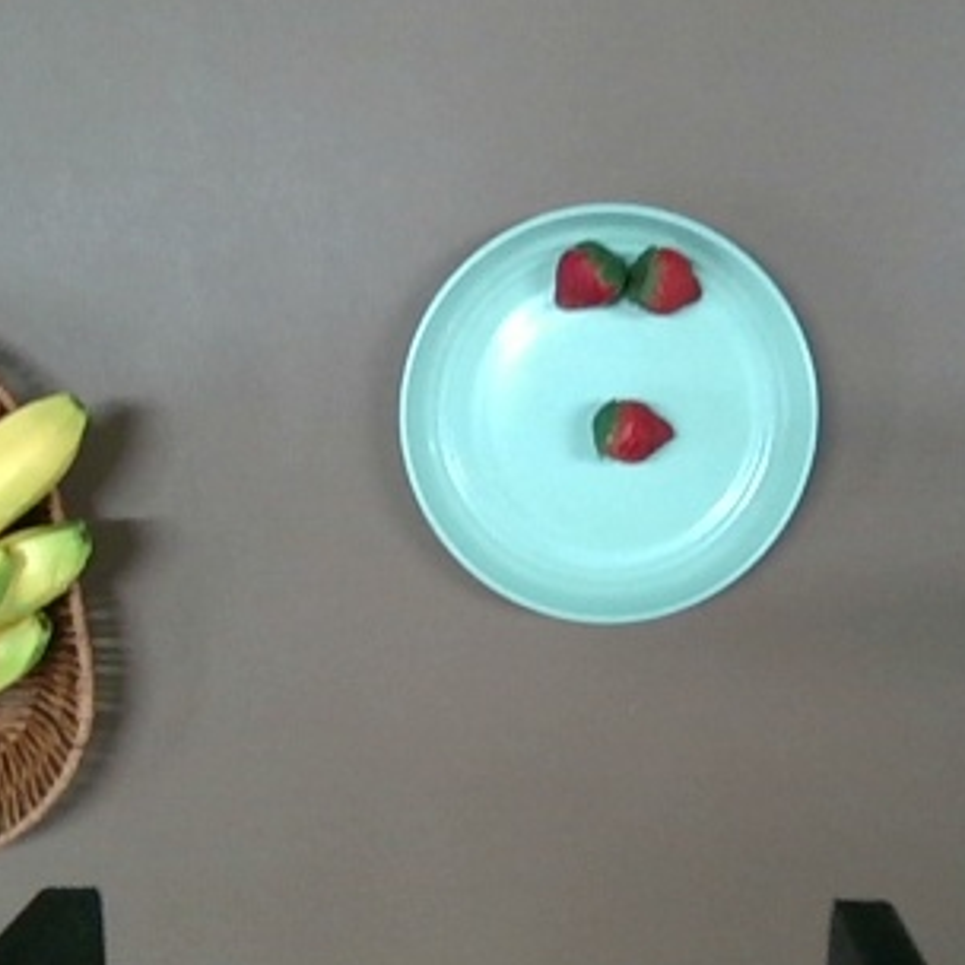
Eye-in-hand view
**Would the plate seen at (582, 538) make it through a 390 mm-wide passage?**
Yep

**In this picture, how far from the camera is the strawberry seen at (633, 430), in mm? Answer in a sentence.**
The image puts the strawberry seen at (633, 430) at a depth of 580 mm.

**What's the depth to the plate seen at (582, 538), in mm? Answer in a sentence.**
The plate seen at (582, 538) appears at a camera distance of 614 mm.

**Can you measure the strawberry seen at (633, 430) to the plate seen at (582, 538), in mm? Answer in a sentence.**
The real-world distance between the strawberry seen at (633, 430) and the plate seen at (582, 538) is approximately 66 mm.

